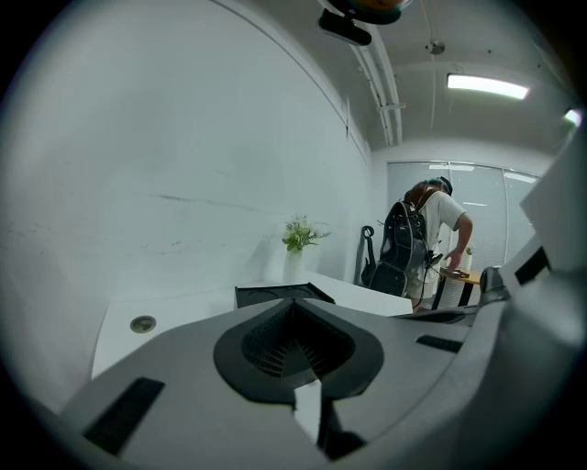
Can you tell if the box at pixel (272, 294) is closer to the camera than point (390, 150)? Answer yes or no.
Yes
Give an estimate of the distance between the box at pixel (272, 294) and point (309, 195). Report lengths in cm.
Approx. 58.8 centimeters
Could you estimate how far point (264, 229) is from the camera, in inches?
Approx. 21.9 inches
